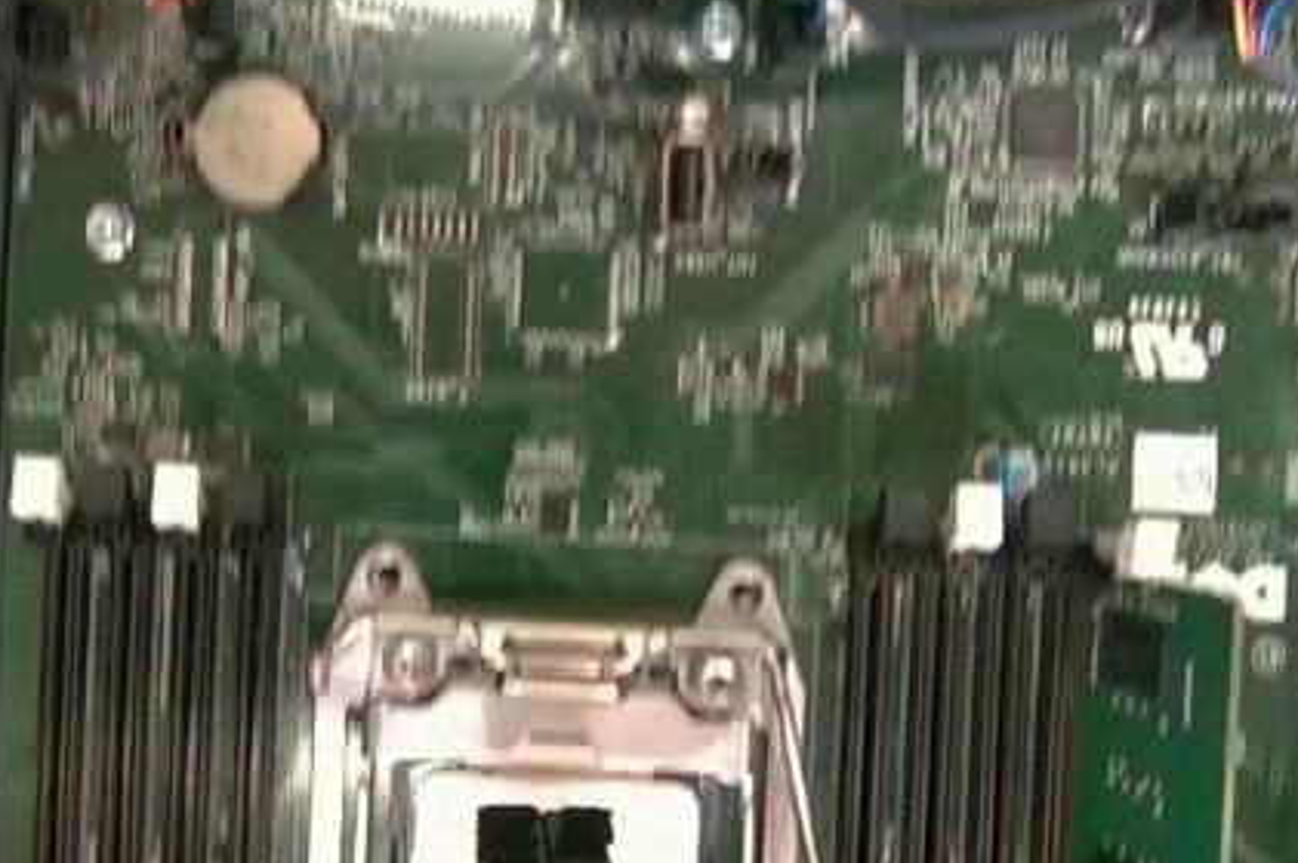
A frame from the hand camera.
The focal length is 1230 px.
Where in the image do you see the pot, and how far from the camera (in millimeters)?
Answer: I can't find the pot in this picture.
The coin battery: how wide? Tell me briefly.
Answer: To grasp the coin battery, the gripper must open about 20 mm.
